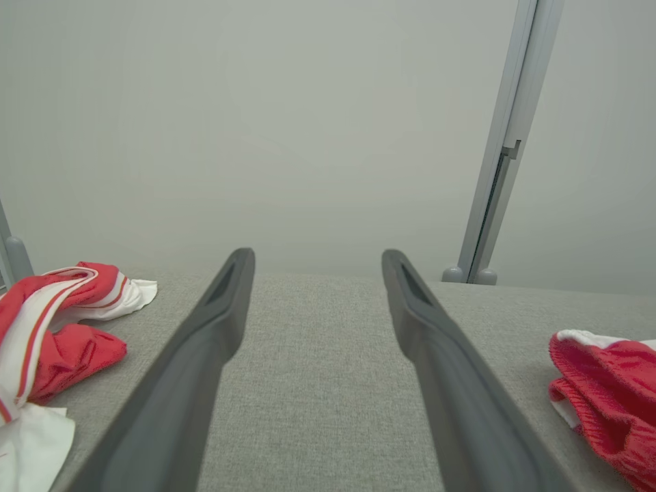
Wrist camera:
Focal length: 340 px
Input: In this picture, how far from the camera is the surface at (642, 333)? A rough figure will do.
Output: 32 centimetres
Input: What's the distance to the surface at (173, 285) from the camera position? A rough figure will do.
Output: 38 centimetres
Input: Under 30 centimetres from the camera, the surface at (176, 206)?
Output: no
Input: How much distance separates the camera from the surface at (628, 363)? A rough figure will do.
Output: 21 centimetres
Input: Is it more than 4 centimetres from the camera to the surface at (242, 264)?
Output: yes
Input: Which is more close to camera, the surface at (566, 57) or the surface at (652, 406)?
Output: the surface at (652, 406)
